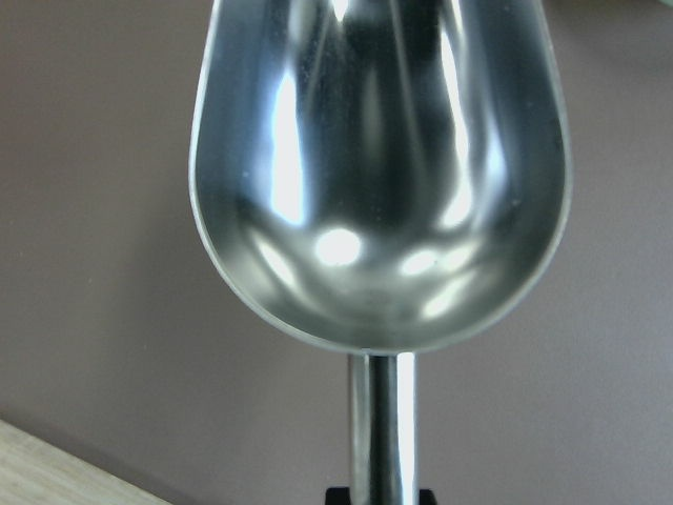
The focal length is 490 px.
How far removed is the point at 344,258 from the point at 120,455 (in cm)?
26.9

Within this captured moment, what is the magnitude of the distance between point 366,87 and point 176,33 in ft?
0.700

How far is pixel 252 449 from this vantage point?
323 mm

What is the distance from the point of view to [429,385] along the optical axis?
12.62 inches

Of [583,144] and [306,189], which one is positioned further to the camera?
[583,144]

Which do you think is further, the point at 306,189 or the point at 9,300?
the point at 9,300

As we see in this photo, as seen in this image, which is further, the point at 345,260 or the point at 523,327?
the point at 523,327

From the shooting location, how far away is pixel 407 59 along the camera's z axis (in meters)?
0.145

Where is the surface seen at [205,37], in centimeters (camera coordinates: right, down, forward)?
(-8.3, -13.4, 30.5)

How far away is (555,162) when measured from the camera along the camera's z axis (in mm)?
147

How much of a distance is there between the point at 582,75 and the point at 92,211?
32.4cm

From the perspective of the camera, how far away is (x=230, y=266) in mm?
131

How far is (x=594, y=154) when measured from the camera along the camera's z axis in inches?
12.26

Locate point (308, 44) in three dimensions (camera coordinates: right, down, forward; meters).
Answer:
(-0.009, -0.062, 0.146)

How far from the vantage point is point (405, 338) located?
0.422 ft

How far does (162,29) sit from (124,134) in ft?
0.227

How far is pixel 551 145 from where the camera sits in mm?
148

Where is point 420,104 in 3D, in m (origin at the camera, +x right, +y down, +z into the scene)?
(0.024, -0.043, 0.143)

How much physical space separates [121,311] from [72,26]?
183 mm

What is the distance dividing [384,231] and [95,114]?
0.249 metres

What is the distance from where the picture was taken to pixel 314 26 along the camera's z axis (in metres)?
0.147
